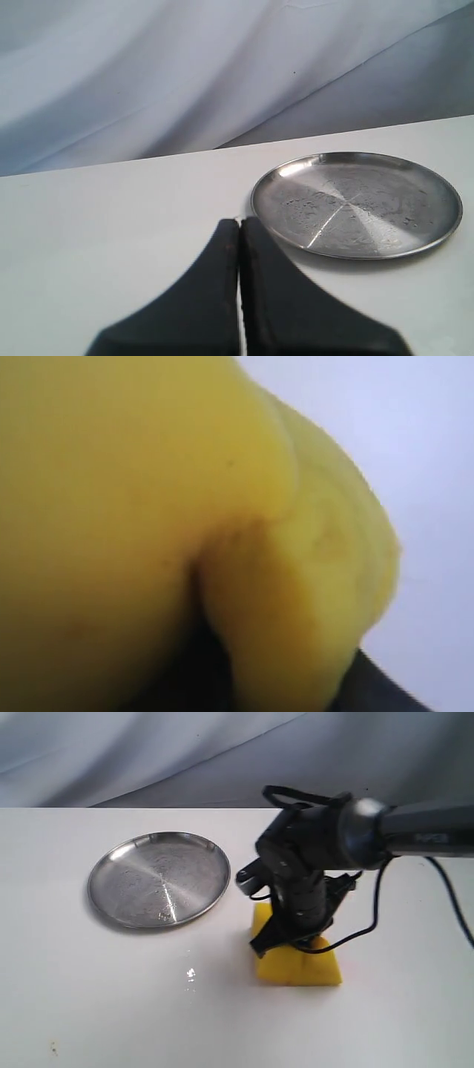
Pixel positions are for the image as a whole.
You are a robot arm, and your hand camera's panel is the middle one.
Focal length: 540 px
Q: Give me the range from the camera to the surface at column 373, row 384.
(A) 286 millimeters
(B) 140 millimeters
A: (B) 140 millimeters
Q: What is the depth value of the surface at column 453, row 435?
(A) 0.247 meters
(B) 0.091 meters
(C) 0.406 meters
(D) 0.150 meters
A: (D) 0.150 meters
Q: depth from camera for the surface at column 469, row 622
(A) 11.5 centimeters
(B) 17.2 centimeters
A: (B) 17.2 centimeters
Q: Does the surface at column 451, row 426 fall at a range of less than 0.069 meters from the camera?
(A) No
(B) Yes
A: (A) No
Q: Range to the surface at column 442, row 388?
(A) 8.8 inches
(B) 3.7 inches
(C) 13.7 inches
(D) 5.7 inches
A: (D) 5.7 inches
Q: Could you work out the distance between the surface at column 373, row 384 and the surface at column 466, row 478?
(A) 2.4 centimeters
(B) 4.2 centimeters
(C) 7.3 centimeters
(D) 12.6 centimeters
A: (B) 4.2 centimeters
